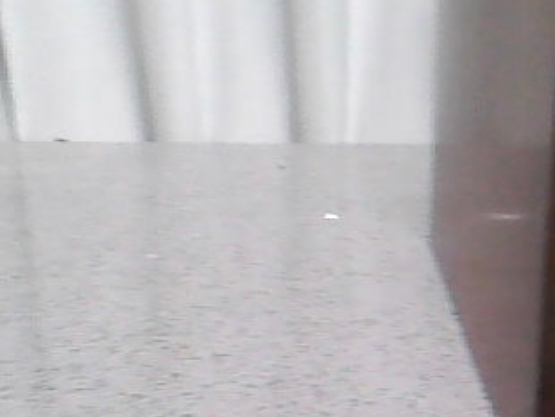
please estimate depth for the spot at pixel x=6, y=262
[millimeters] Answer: Looks like 514 millimeters.
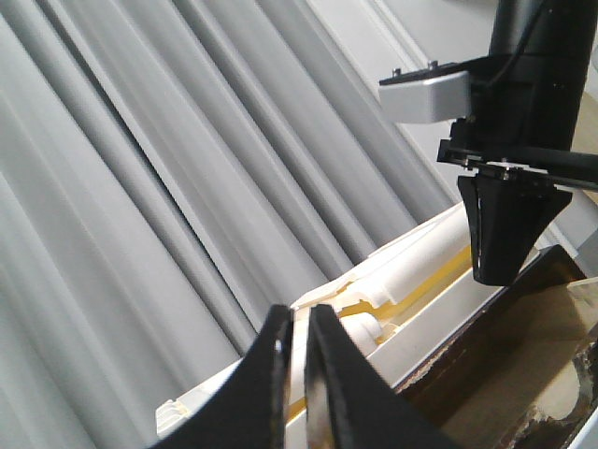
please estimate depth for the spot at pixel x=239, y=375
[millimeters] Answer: Looks like 79 millimeters.
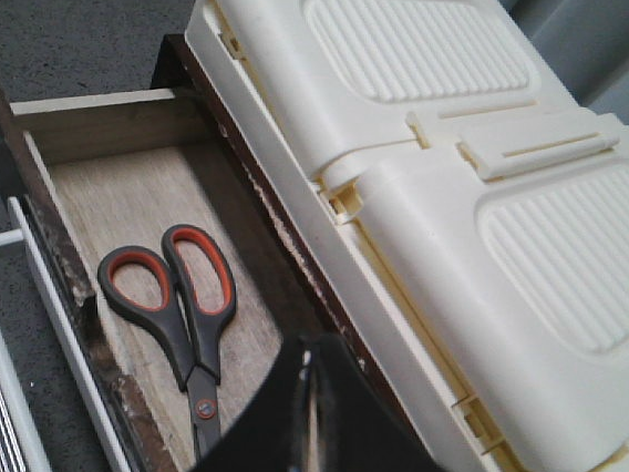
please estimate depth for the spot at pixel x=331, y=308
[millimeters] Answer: Looks like 268 millimeters.
